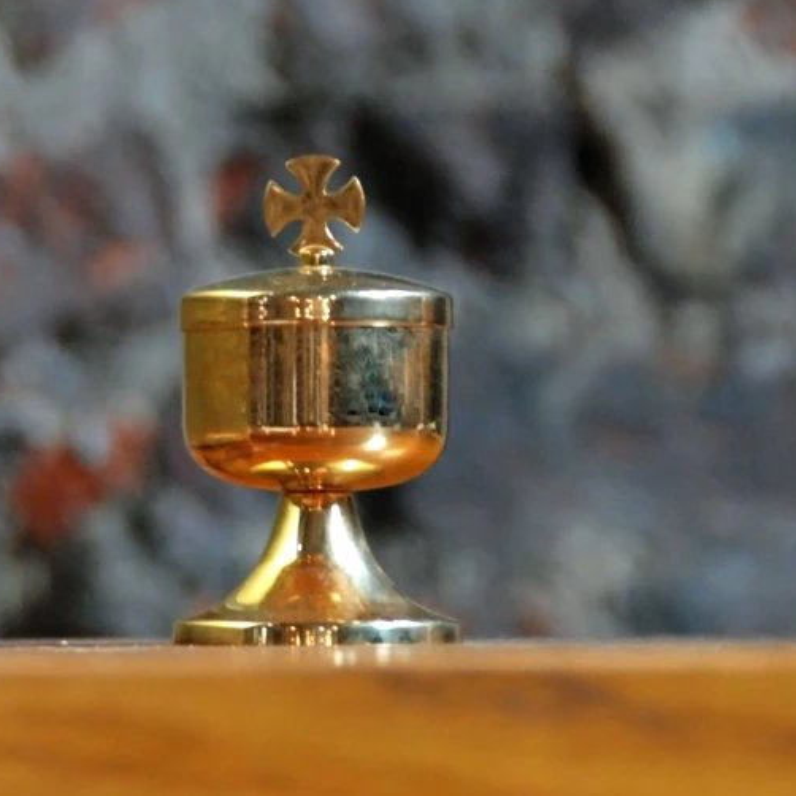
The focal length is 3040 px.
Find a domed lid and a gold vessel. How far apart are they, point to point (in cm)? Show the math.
Domed lid: at (314, 270), depth ≈ 106.9 cm
Gold vessel: at (317, 422), depth ≈ 104.1 cm
Offset in the image plane ≈ 5.3 cm
Depth offset = 106.9 - 104.1 = 2.8 cm
Total distance = √(offset in the image plane² + depth offset²) = √(5.3² + 2.8²) = 6.0 cm
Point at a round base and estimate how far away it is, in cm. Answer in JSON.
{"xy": [314, 633], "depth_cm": 102.3}
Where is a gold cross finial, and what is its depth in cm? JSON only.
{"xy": [314, 208], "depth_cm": 110.3}
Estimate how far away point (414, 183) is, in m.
1.270
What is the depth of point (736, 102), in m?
1.286
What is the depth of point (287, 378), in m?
1.041
